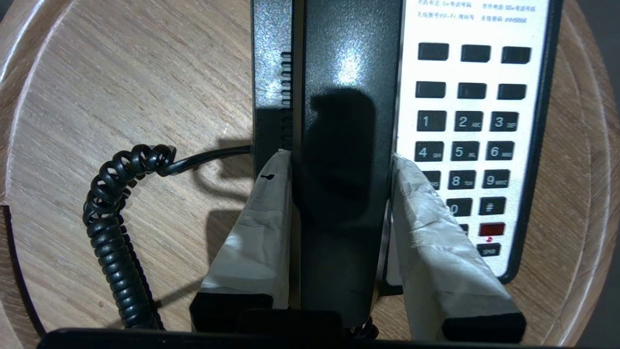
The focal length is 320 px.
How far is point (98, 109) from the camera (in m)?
0.177
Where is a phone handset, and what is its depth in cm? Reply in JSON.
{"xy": [346, 121], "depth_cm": 13.2}
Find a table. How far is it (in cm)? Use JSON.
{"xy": [121, 82], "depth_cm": 17.7}
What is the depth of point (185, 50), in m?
0.179
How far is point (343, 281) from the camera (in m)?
0.149
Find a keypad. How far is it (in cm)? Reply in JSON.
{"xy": [465, 146], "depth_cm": 16.3}
